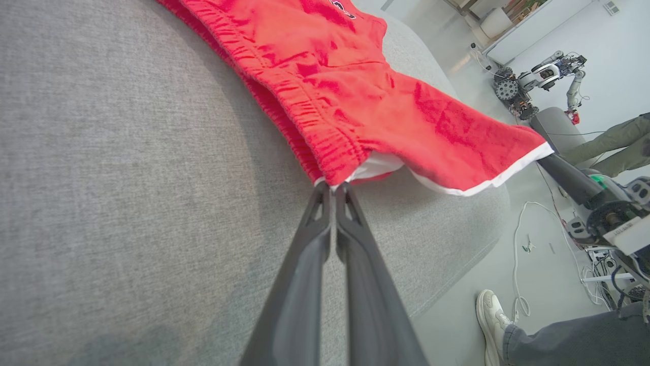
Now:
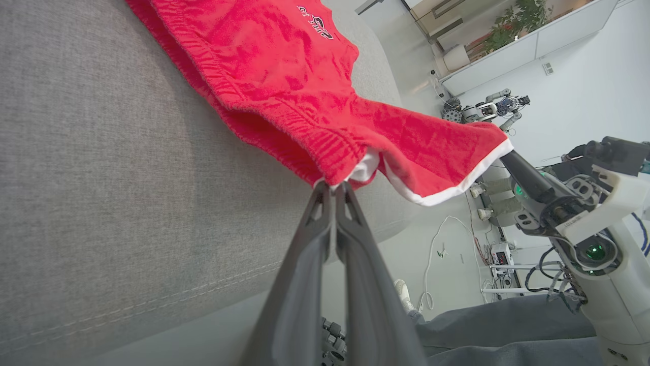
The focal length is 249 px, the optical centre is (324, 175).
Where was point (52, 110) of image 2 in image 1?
[81, 283]
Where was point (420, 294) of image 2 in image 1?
[513, 301]
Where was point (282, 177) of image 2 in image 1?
hidden
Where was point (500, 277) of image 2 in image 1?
[601, 260]
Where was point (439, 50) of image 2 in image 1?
[474, 19]
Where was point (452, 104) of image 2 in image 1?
[504, 75]
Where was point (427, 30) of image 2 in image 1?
[456, 2]
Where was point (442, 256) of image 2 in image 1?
[529, 251]
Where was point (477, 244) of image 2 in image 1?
[565, 226]
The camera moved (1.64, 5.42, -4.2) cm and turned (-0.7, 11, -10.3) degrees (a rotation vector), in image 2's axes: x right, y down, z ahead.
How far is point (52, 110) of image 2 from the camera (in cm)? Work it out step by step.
Match in image 1: (81, 283)
Lens distortion: too large to triangulate
Estimated depth ≈ 11.4 cm
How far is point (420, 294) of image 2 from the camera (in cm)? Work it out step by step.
Match in image 1: (513, 301)
Lens distortion: too large to triangulate
Estimated depth ≈ 115.2 cm
